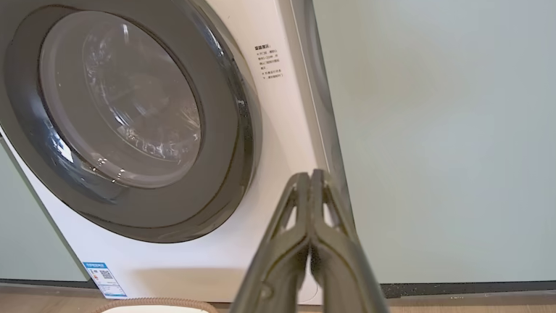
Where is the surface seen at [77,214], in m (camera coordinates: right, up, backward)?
(-0.417, -0.120, -0.784)

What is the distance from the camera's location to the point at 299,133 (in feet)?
1.751

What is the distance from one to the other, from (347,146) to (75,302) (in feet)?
2.944

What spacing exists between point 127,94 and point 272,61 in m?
0.275

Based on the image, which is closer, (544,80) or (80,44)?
(544,80)

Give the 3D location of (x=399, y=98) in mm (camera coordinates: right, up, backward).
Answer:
(168, 79, -473)

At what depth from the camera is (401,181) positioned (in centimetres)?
54.1

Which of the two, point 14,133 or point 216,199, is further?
point 14,133

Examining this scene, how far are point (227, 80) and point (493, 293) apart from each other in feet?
2.082

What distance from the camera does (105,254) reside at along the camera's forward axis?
0.830m

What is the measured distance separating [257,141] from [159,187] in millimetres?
211

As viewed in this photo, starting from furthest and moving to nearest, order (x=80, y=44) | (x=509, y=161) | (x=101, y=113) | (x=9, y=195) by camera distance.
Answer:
(x=9, y=195) > (x=101, y=113) > (x=80, y=44) > (x=509, y=161)

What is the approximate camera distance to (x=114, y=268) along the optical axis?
2.793ft

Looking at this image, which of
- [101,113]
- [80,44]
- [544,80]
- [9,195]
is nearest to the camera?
[544,80]

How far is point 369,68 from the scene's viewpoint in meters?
0.462

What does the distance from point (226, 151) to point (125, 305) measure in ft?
1.282

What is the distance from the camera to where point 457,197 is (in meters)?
0.530

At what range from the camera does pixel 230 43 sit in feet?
1.586

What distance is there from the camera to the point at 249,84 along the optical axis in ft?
1.687

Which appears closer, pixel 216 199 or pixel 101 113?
pixel 216 199

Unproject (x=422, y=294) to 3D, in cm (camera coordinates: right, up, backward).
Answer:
(27.2, -25.9, -66.8)

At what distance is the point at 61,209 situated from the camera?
78.9 centimetres

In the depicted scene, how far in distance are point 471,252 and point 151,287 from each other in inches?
26.59
